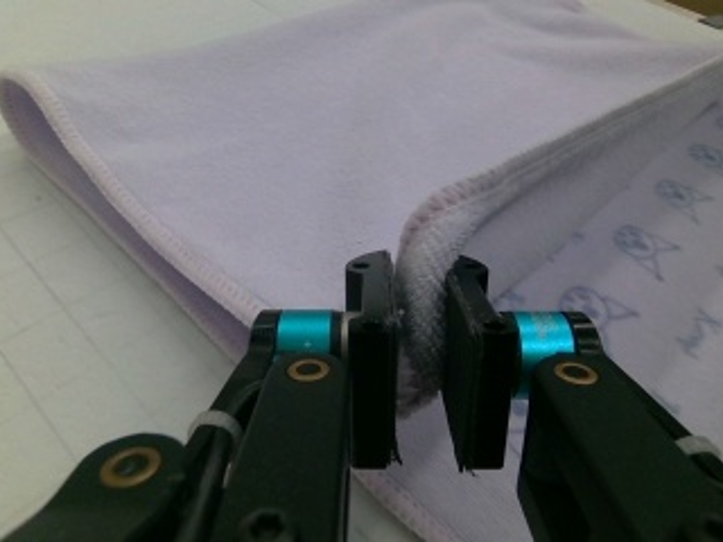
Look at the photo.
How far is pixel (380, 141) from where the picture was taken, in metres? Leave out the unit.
0.223
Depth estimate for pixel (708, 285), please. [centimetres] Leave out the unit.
19.8
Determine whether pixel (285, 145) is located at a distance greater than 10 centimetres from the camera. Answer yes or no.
yes
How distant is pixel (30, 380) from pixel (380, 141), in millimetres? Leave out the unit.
161
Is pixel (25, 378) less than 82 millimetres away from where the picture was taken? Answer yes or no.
no
